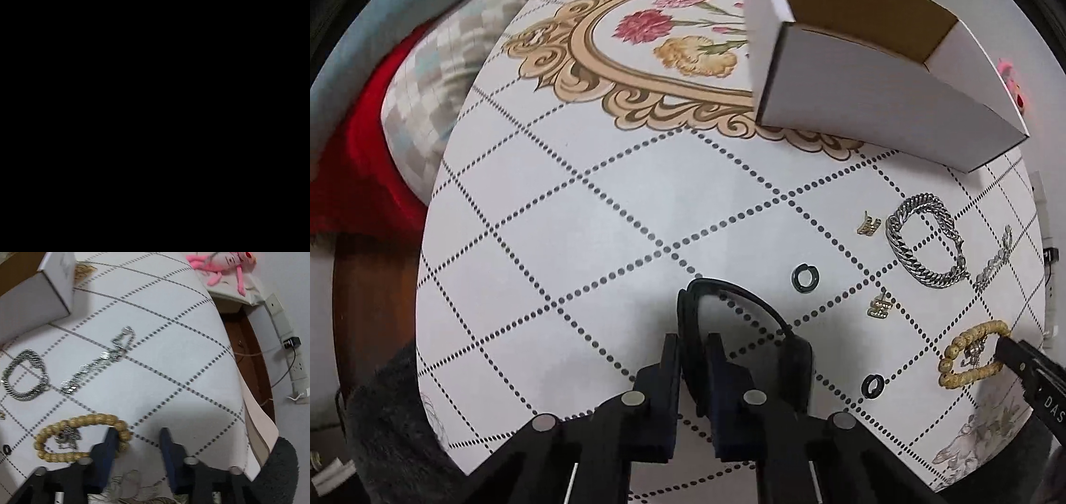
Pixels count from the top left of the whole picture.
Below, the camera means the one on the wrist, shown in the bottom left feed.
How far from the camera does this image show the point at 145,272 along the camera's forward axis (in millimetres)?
165

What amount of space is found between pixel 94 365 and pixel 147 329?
6.2 centimetres

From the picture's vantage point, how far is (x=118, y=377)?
0.13 metres

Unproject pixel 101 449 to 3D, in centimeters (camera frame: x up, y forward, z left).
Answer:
(-4.4, 8.2, 3.3)

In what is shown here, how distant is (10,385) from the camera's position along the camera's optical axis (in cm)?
11.7

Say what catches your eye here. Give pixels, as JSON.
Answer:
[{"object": "power strip", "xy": [296, 363]}, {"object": "silver chain bracelet", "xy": [25, 373]}, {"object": "wooden bead bracelet", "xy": [79, 420]}, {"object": "pink plush toy", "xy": [227, 257]}, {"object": "open white cardboard box", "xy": [19, 295]}, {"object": "sparkly silver chain", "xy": [99, 358]}]

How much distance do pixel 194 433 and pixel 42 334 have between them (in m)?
0.19

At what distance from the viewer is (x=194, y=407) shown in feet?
0.44

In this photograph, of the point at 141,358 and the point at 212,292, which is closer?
the point at 141,358

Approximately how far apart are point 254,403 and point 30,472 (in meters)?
0.31

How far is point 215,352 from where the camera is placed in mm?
147

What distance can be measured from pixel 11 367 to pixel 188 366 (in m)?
0.20

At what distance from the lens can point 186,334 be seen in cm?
14.8

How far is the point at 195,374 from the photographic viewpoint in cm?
14.1

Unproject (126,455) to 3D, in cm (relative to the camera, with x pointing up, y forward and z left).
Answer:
(-6.8, 11.9, 2.4)

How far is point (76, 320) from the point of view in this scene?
141mm

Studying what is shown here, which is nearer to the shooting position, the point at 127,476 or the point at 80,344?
the point at 127,476

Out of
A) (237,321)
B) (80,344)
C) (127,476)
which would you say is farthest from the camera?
(237,321)
